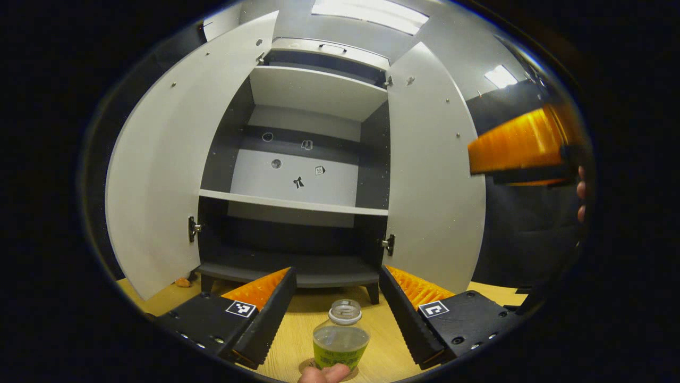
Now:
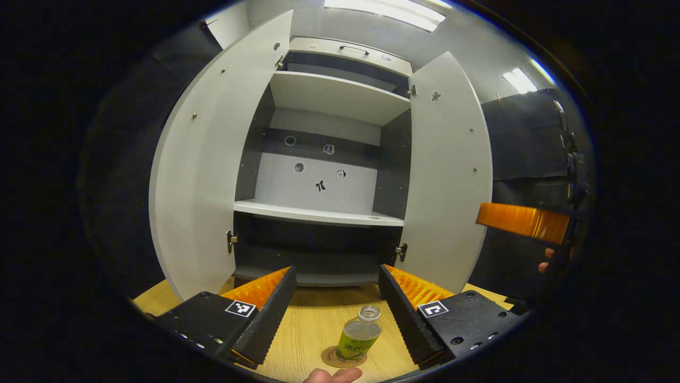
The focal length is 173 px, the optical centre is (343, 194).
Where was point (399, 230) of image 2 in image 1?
[384, 221]
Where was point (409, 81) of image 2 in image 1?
[386, 74]
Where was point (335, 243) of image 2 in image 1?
[315, 244]
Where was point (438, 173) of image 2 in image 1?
[419, 151]
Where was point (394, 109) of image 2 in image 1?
[372, 103]
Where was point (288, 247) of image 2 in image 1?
[264, 249]
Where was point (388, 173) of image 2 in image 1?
[369, 168]
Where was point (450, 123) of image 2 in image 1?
[427, 101]
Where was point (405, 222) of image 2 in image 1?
[389, 211]
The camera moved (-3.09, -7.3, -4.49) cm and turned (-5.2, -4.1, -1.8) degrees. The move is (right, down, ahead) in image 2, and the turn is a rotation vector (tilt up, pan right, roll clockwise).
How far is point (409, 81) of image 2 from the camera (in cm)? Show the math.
Same point in image 1: (386, 74)
Lens distortion: too large to triangulate
Depth ≈ 45.4 cm
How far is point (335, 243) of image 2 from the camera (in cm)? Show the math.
Same point in image 1: (315, 244)
Lens distortion: too large to triangulate
Depth ≈ 67.6 cm
